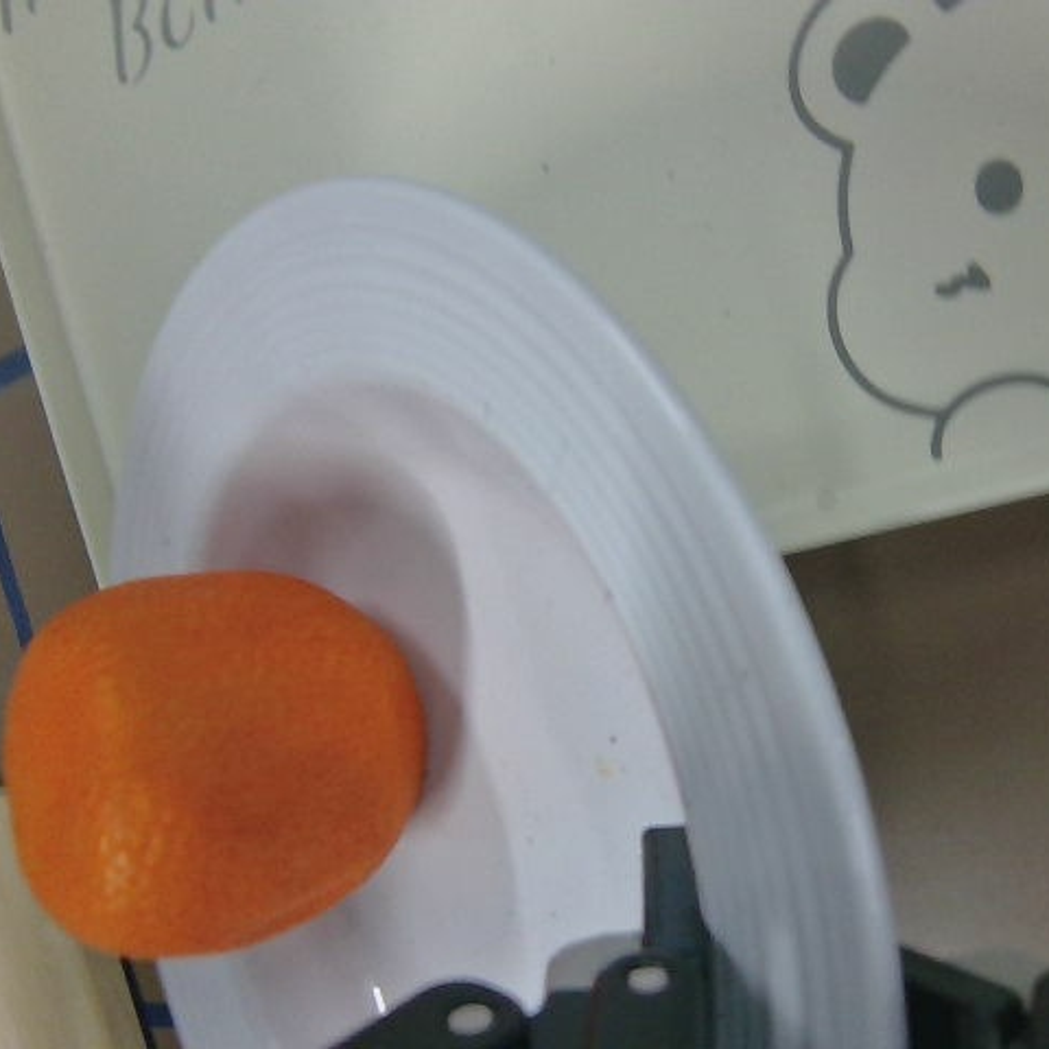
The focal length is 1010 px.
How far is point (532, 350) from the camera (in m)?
0.13
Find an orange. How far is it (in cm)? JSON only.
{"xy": [215, 733], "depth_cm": 17.3}
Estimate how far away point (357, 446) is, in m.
0.18
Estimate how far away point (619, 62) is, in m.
0.24
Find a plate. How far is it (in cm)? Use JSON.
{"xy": [394, 414], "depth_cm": 16.2}
